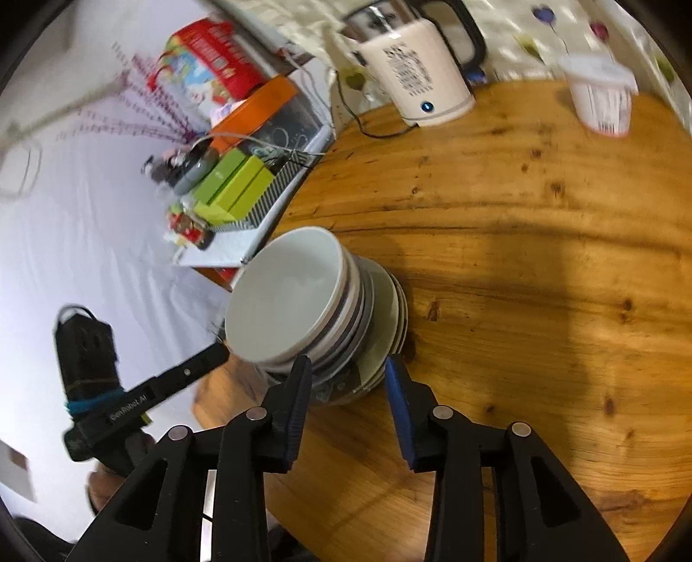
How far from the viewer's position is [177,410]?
3.293 feet

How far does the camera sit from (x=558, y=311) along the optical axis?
0.155 metres

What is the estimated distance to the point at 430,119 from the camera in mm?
355

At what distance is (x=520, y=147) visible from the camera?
241 mm

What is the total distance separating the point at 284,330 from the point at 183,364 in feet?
0.296

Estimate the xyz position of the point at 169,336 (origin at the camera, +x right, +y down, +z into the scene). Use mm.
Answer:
(-799, 196, 1002)

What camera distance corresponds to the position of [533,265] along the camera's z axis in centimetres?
18.3

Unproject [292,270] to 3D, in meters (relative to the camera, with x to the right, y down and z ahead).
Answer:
(-0.043, -0.019, 0.209)

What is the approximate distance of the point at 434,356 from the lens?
202 mm

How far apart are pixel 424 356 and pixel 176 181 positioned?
65.2 centimetres

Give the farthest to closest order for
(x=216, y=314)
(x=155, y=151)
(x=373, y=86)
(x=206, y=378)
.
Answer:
(x=216, y=314)
(x=155, y=151)
(x=373, y=86)
(x=206, y=378)

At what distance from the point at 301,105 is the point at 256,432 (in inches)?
31.38

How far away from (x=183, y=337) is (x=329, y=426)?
111.2 cm

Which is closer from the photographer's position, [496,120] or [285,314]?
[285,314]

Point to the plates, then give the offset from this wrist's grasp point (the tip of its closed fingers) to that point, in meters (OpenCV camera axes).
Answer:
(385,319), offset (0.029, -0.016, 0.077)

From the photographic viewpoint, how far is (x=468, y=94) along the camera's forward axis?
12.60 inches

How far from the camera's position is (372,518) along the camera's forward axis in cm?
15.5

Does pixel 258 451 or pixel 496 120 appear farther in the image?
pixel 496 120
